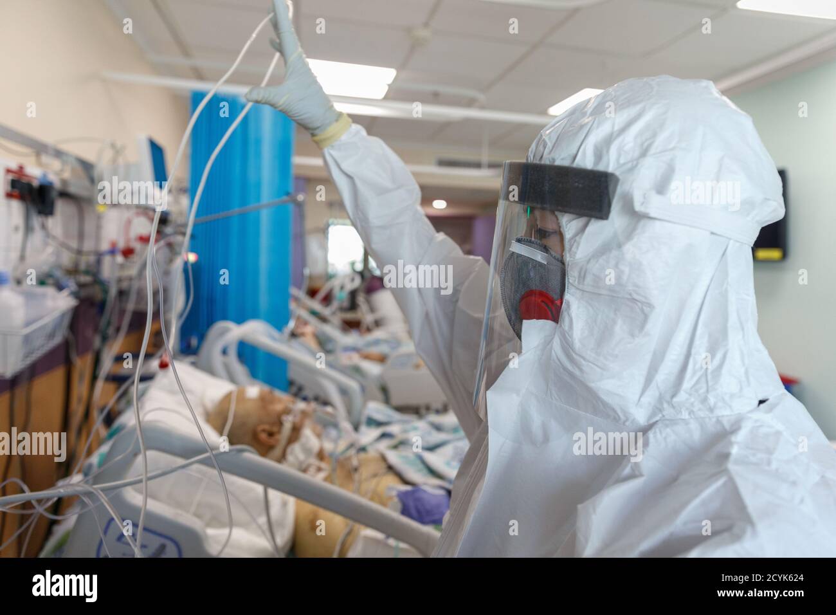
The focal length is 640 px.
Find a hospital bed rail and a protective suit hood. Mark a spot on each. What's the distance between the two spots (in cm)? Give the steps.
Hospital bed rail: at (234, 467), depth ~ 103.3 cm
Protective suit hood: at (663, 255), depth ~ 71.9 cm
Offset across the image ~ 65.5 cm
Depth offset = 103.3 - 71.9 = 31.4 cm
Straight-line distance = sqrt(offset across the image**2 + depth offset**2) = sqrt(65.5**2 + 31.4**2) = 72.6 cm
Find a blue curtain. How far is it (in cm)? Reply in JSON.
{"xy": [243, 238], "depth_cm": 257.8}
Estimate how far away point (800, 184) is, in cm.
76.2
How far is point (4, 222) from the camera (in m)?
1.546
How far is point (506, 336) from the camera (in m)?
0.883
